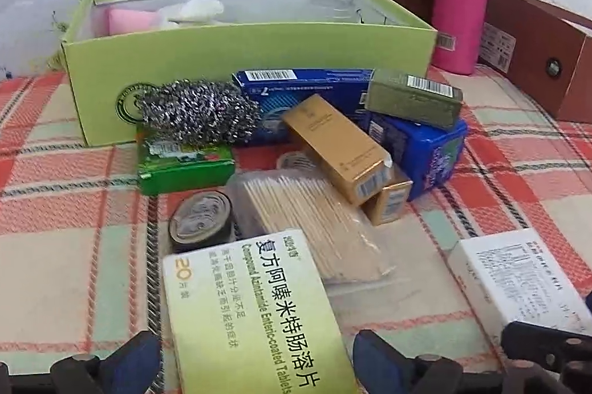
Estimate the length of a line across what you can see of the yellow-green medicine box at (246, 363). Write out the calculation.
Actual size ≈ 5.9 cm
Edges: (180, 378), (342, 343)
Size in the image = sqrt((342 - 180)^2 + (378 - 343)^2) = 166 px
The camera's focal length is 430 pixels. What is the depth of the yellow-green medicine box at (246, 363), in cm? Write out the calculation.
Depth = focal length * actual size / size in the image = 430 * 5.9 / 166 = 15.3 cm
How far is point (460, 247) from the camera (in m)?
0.23
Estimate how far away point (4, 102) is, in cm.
35.6
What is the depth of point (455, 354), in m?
0.19
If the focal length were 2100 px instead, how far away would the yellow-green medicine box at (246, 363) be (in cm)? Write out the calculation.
Depth = focal length * actual size / size in the image = 2100 * 5.9 / 166 = 74.6 cm
